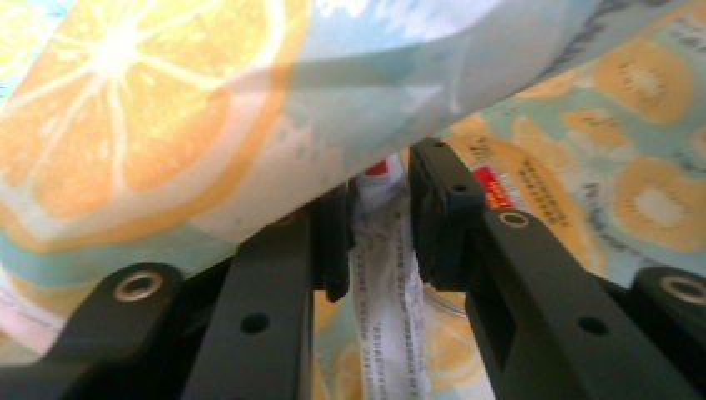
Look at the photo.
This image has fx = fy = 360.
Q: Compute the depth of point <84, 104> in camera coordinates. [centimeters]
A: 7.1 centimeters
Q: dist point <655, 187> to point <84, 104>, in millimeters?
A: 215 millimeters
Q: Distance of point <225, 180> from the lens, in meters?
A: 0.067 meters
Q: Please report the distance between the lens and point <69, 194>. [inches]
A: 2.7 inches
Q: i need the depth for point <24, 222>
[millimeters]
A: 71 millimeters
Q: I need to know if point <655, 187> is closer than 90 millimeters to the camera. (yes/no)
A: no
